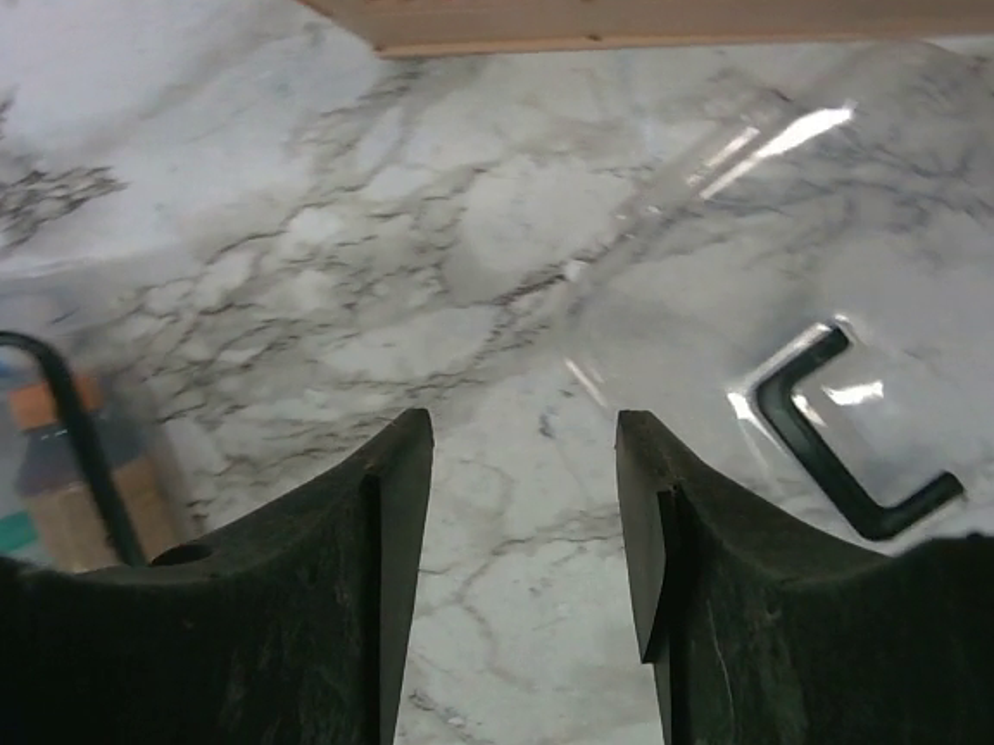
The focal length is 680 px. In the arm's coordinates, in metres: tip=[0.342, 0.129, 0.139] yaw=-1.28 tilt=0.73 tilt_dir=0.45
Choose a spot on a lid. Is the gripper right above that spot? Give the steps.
Lid: at (31, 400)
Spot straight below the gripper: (577, 335)
Gap right in the picture ≈ -0.209 m
Gap up in the picture ≈ -0.023 m
Picture right, in the arm's axes = (cos(yaw), sin(yaw)) = (cos(-1.28), sin(-1.28)) = (0.287, -0.958)
Picture up, in the arm's axes = (-sin(yaw), cos(yaw)) = (0.958, 0.287)
Move = gap right × picture right + gap up × picture up = -0.209 × (0.287, -0.958) + (-0.023) × (0.958, 0.287) = (-0.082, 0.194) m
New position = tip + move = (0.342, 0.129) + (-0.082, 0.194) = (0.260, 0.323) m
Length of the move = √((-0.082)² + 0.194²) = 0.211 m
Lined up (within 0.02 m)? 0.211 ≥ 0.02, so no
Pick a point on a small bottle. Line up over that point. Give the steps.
Small bottle: at (52, 487)
Spot straight below the gripper: (577, 335)
Gap right in the picture ≈ -0.199 m
Gap up in the picture ≈ -0.056 m
Picture right, in the arm's axes = (cos(yaw), sin(yaw)) = (cos(-1.28), sin(-1.28)) = (0.287, -0.958)
Picture up, in the arm's axes = (-sin(yaw), cos(yaw)) = (0.958, 0.287)
Move = gap right × picture right + gap up × picture up = -0.199 × (0.287, -0.958) + (-0.056) × (0.958, 0.287) = (-0.111, 0.175) m
New position = tip + move = (0.342, 0.129) + (-0.111, 0.175) = (0.231, 0.304) m
Length of the move = √((-0.111)² + 0.175²) = 0.207 m
Lined up before moving (within 0.02 m)? 0.207 ≥ 0.02, so no
